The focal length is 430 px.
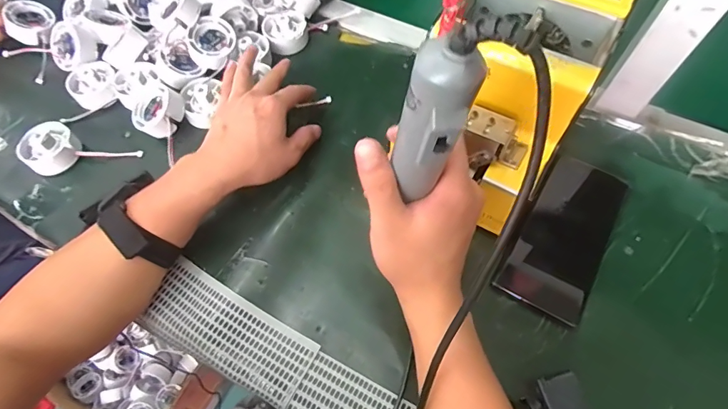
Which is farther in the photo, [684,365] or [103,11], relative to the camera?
[103,11]

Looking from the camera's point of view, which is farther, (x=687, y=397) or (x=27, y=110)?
(x=27, y=110)

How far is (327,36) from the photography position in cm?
54.1

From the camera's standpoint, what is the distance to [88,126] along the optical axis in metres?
0.488

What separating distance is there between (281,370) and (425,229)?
179mm

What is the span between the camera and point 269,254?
39.5 cm

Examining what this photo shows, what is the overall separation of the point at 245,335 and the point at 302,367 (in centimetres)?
5.8

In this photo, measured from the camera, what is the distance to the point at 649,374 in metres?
0.354

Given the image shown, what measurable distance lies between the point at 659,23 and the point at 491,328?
11.55 inches

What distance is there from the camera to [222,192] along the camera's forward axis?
0.365 m

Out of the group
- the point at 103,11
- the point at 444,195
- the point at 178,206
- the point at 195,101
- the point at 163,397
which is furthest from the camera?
the point at 163,397

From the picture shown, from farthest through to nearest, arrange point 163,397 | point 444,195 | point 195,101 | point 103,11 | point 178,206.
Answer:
point 163,397 > point 103,11 > point 195,101 > point 178,206 > point 444,195

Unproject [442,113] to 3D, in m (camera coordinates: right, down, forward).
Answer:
(0.036, -0.043, 0.204)

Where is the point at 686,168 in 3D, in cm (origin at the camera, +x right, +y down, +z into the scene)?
(31.1, -3.5, 43.3)

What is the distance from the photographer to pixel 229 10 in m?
0.501

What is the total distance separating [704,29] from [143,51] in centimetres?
55.0

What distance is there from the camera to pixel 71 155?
1.455 feet

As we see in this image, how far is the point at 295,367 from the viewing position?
1.141 ft

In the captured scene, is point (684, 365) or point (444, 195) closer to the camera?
point (444, 195)

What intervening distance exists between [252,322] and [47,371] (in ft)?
0.524

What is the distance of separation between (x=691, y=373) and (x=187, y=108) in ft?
1.735

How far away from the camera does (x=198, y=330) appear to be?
36.5 centimetres

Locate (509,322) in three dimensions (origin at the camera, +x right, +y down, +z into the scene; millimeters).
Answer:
(122, 101, 369)
